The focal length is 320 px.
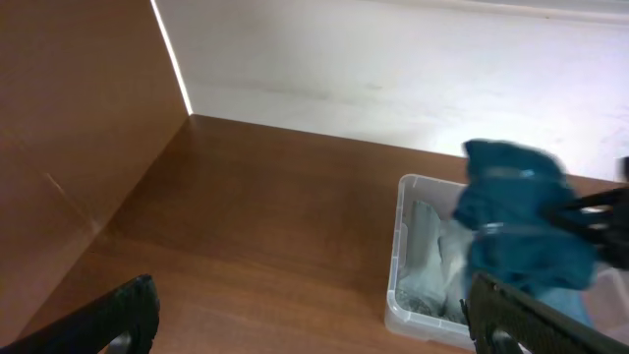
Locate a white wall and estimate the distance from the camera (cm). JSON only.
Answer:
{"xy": [393, 69], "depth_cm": 70.9}

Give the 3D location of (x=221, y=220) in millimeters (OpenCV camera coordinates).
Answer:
(-210, 95, 704)

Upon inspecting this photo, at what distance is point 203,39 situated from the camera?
764 millimetres

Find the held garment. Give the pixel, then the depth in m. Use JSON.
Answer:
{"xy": [521, 226], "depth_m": 0.366}

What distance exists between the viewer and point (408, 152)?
84.4 cm

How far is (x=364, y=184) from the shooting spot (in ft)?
2.539

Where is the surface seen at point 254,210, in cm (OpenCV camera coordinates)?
(-14.1, 7.5, 72.0)

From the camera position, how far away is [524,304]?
0.072 metres

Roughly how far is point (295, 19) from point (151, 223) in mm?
542

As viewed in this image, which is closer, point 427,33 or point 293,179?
point 427,33

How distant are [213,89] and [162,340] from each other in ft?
2.007

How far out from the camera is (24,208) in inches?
20.49

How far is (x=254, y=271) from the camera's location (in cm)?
62.5

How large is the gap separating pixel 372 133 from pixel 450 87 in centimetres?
22.3

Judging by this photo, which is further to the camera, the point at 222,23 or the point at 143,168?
the point at 143,168

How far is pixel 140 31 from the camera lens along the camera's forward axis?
69.9 cm

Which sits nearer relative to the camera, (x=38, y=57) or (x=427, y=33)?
(x=38, y=57)

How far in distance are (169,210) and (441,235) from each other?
584mm

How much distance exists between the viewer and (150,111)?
2.552ft
